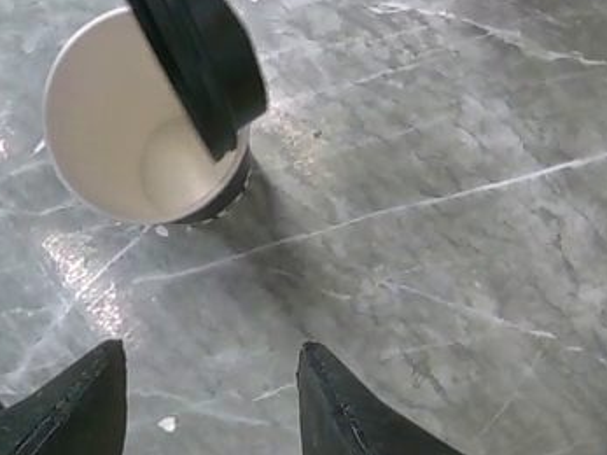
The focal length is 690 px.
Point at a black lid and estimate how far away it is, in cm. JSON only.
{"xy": [198, 39], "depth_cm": 18.0}
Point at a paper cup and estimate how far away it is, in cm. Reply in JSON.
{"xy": [125, 144], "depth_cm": 36.9}
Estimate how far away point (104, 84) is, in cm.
32.3
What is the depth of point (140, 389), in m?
0.383
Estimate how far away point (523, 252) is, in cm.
35.9
